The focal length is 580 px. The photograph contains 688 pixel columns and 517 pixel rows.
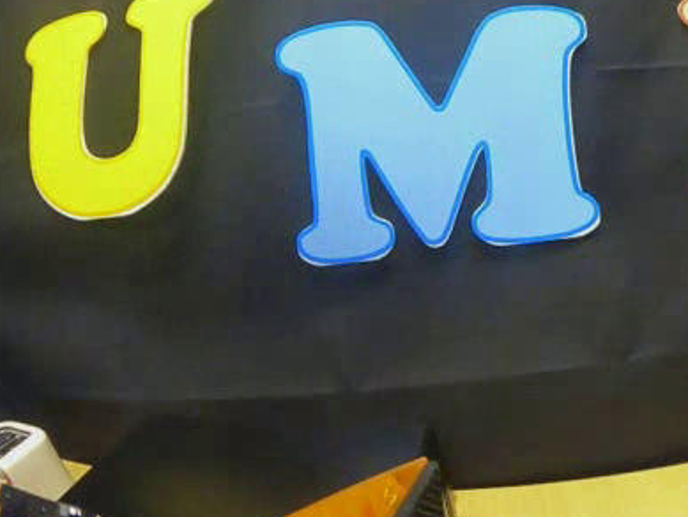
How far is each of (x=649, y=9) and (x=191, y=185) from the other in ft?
1.933

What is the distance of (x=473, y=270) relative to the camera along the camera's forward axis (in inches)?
24.07

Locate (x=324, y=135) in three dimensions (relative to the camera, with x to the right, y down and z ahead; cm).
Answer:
(-2.7, -15.3, 62.7)

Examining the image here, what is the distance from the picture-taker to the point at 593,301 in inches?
22.97

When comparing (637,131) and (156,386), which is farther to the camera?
(156,386)

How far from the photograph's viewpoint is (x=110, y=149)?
2.276 ft

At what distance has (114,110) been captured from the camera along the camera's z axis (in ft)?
2.245

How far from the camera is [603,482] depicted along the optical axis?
0.579m

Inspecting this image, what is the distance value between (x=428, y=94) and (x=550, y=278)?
0.269 m

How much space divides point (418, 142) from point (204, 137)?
264mm

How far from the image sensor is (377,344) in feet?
2.145

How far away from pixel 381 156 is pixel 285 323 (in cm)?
24.7

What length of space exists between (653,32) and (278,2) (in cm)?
44.6

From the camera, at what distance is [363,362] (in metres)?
0.662

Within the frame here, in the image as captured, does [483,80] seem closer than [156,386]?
Yes

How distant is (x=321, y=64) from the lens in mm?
616

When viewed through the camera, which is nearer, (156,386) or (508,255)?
(508,255)

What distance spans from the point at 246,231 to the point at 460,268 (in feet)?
0.843

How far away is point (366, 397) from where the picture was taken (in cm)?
66.9

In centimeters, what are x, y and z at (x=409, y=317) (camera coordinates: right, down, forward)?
(7.3, 7.6, 63.9)

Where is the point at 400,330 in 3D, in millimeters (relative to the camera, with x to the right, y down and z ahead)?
(63, 92, 644)
